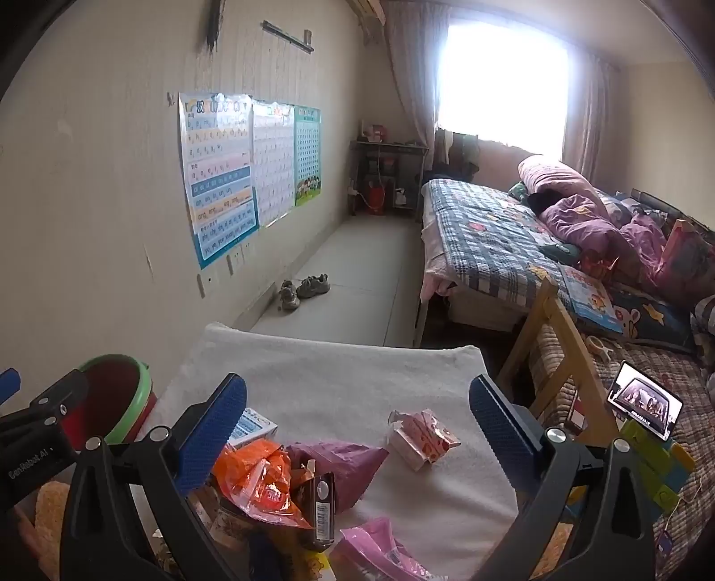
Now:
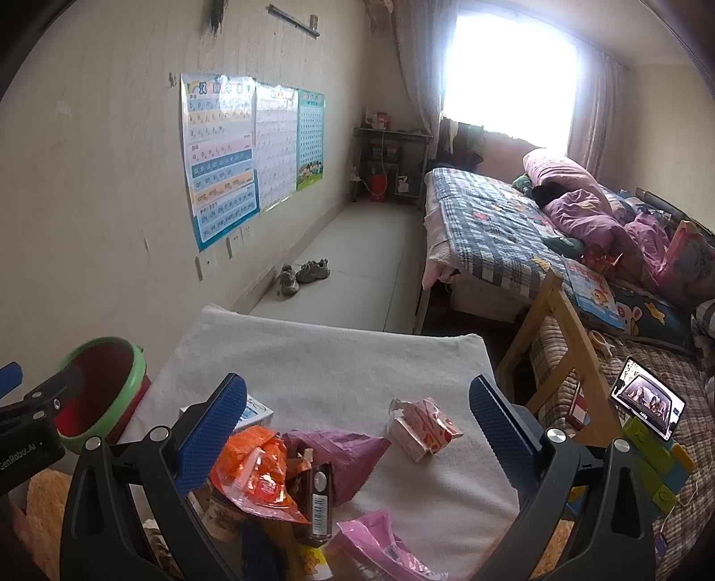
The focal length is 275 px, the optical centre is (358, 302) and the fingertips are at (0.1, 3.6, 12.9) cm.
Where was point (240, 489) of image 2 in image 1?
[248, 498]
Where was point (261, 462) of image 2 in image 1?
[266, 473]
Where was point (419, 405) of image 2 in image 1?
[417, 416]
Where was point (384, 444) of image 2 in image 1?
[383, 454]
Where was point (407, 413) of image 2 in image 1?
[406, 424]
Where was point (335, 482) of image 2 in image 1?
[337, 491]
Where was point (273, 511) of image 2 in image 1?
[279, 517]
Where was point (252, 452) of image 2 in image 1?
[258, 464]
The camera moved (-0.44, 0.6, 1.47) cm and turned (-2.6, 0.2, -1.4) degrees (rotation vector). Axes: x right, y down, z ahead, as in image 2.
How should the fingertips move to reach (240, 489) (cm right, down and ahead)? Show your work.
Same point in image 1: (248, 498)
Lens distortion: too large to triangulate
Estimated depth ≈ 14.8 cm
Right of the camera ≈ -8.3 cm
Down from the camera ≈ 13.3 cm
From the fingertips = (right, down, depth) - fingertips = (-8.3, 13.3, 14.8) - (0.1, 3.6, 12.9) = (-8.4, 9.7, 1.9) cm
Would the fingertips close on that exact spot? no
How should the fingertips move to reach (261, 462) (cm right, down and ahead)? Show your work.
Same point in image 1: (266, 473)
Lens distortion: too large to triangulate
Estimated depth ≈ 18.0 cm
Right of the camera ≈ -7.7 cm
Down from the camera ≈ 12.7 cm
From the fingertips = (right, down, depth) - fingertips = (-7.7, 12.7, 18.0) - (0.1, 3.6, 12.9) = (-7.8, 9.1, 5.1) cm
Would the fingertips close on that exact spot? no
